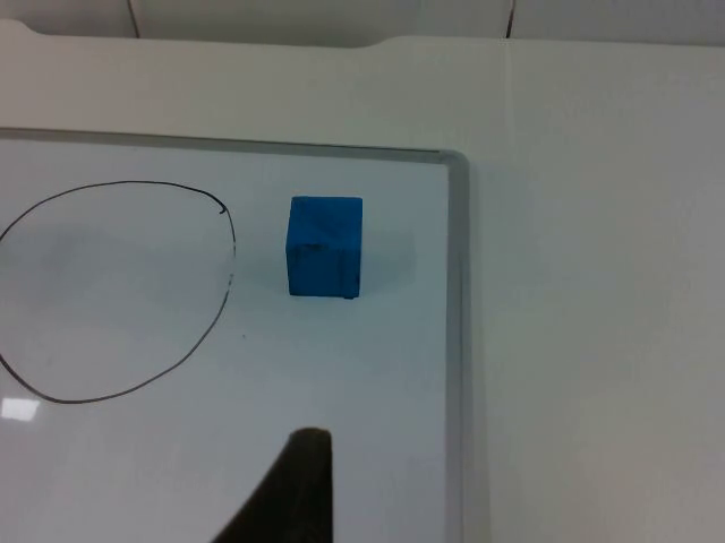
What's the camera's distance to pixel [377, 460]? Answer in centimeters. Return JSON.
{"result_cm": 40.3}
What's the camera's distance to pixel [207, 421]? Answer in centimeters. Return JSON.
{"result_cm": 42.1}
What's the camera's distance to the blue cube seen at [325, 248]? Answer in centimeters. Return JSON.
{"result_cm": 44.8}
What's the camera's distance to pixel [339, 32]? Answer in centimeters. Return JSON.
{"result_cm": 74.4}
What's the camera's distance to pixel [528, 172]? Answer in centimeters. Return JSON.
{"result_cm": 57.1}
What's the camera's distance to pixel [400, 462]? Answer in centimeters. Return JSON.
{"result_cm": 40.2}
